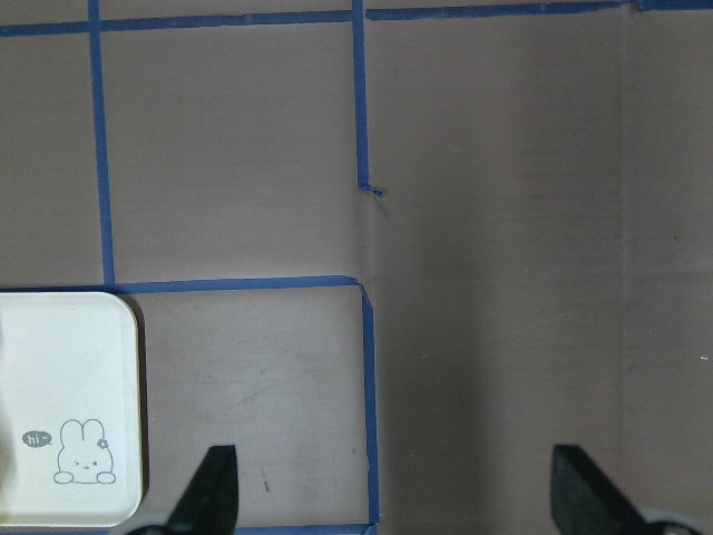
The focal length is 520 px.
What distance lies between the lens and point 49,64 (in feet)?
1.55

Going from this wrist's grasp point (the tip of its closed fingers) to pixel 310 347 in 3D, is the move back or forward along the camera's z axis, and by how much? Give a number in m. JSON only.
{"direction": "forward", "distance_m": 0.325}

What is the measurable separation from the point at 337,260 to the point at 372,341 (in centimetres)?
8.3

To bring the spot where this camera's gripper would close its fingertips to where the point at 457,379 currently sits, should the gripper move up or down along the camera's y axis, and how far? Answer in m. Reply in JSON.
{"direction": "down", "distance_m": 0.046}

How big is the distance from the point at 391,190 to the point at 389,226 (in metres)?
0.03

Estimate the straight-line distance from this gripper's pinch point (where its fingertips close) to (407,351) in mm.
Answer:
327

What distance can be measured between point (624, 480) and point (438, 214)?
31.0 cm

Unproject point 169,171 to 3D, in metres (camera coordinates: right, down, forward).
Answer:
(-0.175, -0.091, 0.477)

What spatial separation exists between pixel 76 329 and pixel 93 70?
239mm

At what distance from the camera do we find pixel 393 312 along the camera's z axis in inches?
19.03

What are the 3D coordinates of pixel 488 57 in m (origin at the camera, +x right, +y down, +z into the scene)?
(0.117, -0.193, 0.469)

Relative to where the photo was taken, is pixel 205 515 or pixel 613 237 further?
pixel 613 237

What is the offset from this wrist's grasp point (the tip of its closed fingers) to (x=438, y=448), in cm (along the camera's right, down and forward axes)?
(6.3, 11.2, 33.0)

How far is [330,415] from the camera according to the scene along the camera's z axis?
0.49 m

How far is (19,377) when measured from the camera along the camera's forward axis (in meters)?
0.49

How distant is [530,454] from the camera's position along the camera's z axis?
19.30 inches

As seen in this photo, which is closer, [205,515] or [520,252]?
[205,515]

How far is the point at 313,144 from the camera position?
1.556 feet

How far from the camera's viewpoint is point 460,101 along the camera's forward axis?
1.546ft

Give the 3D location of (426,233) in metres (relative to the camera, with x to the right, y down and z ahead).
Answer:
(0.062, -0.034, 0.479)

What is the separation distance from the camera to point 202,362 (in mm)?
487

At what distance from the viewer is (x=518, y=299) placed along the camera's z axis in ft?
1.58

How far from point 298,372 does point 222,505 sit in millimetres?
361

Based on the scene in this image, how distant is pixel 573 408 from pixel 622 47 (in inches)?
13.22
